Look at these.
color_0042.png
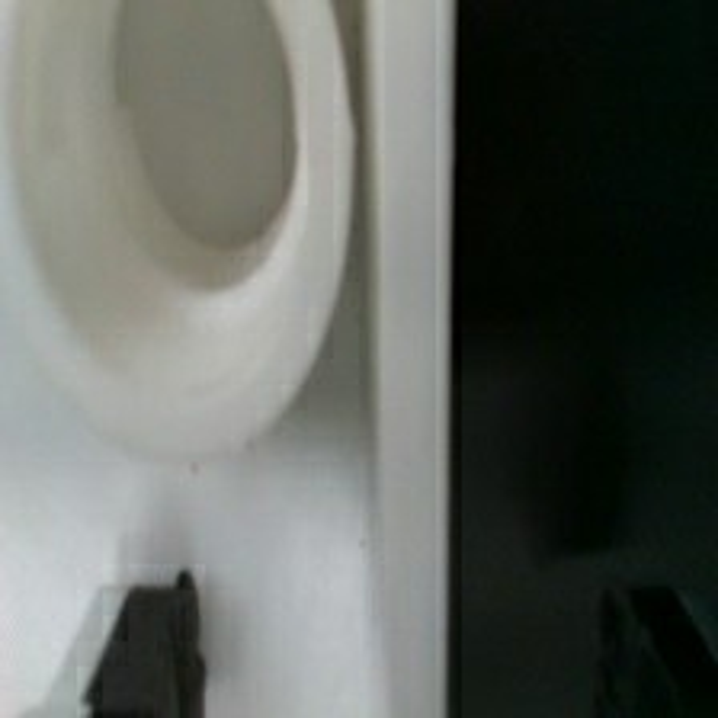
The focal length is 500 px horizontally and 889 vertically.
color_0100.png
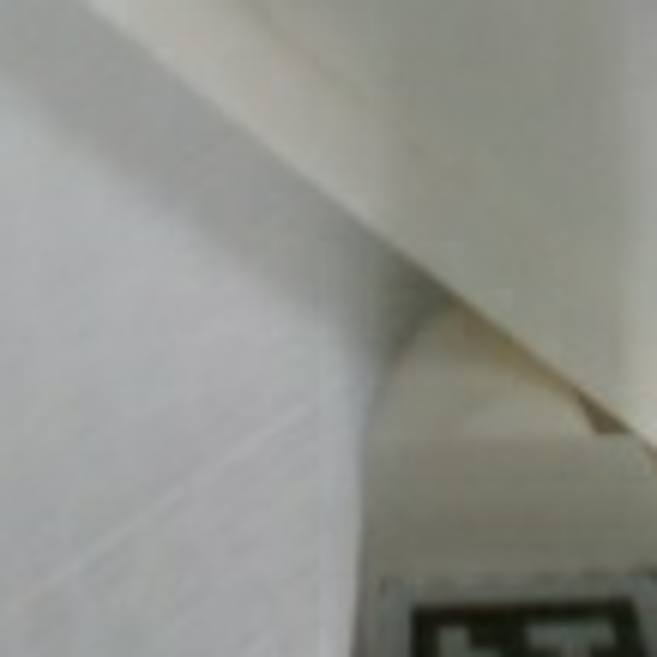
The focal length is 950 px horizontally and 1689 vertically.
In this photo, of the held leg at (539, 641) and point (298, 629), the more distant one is point (298, 629).
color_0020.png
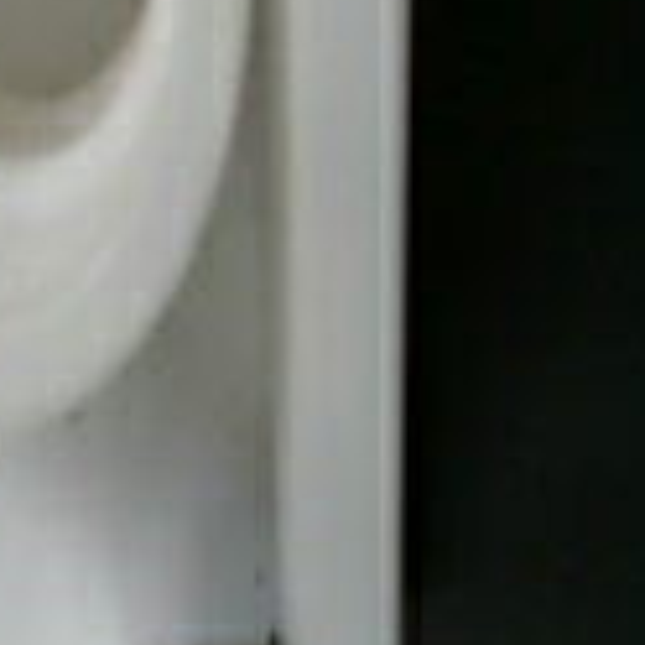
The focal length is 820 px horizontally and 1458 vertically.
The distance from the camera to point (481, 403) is 92 millimetres.
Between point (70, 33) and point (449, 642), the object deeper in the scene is point (449, 642).
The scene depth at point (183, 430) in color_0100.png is 136 millimetres.
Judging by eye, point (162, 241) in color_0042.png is 68 millimetres from the camera.
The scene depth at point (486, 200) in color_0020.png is 88 millimetres.
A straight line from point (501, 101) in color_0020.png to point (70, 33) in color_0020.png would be 44 millimetres long.
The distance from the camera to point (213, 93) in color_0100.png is 103 millimetres.
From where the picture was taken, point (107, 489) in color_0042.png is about 78 millimetres away.
